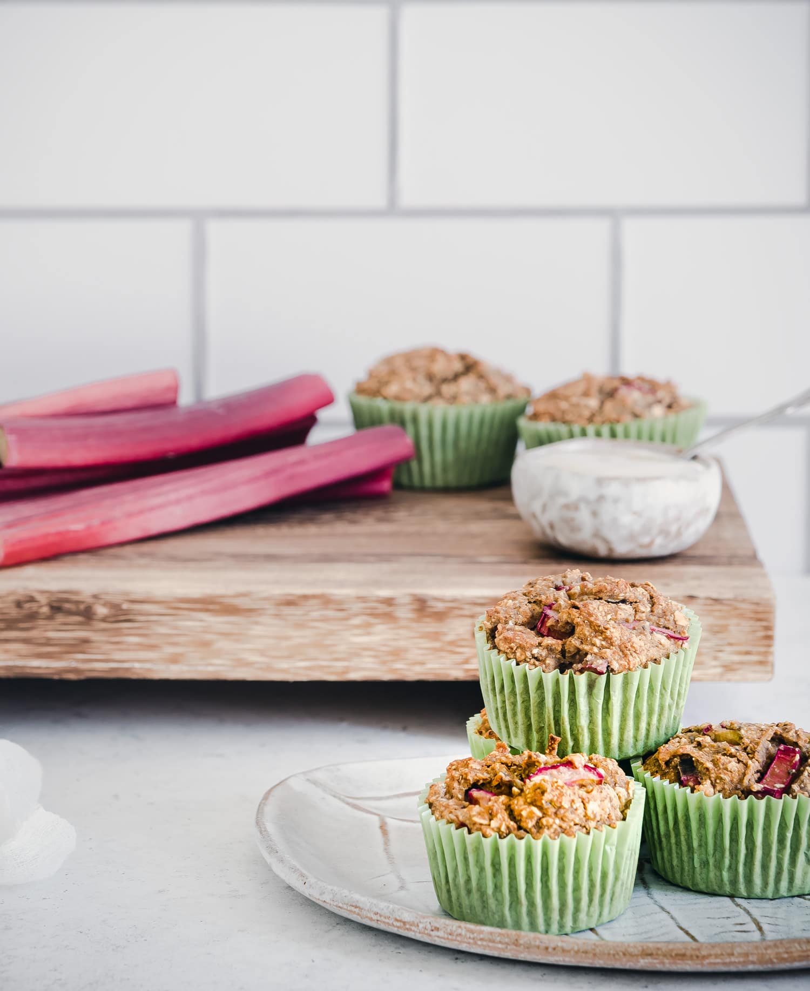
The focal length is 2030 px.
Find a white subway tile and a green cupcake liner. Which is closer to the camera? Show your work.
White subway tile: at (405, 296), depth ~ 108.8 cm
Green cupcake liner: at (534, 874), depth ~ 58.8 cm
Depths: 58.8 < 108.8
Closer: green cupcake liner
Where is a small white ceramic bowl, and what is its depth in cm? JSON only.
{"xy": [615, 497], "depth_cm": 79.2}
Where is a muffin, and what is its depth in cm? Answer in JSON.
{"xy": [532, 840], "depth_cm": 58.7}
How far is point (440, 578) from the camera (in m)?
0.778
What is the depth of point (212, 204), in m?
1.083
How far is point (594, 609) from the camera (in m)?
0.646
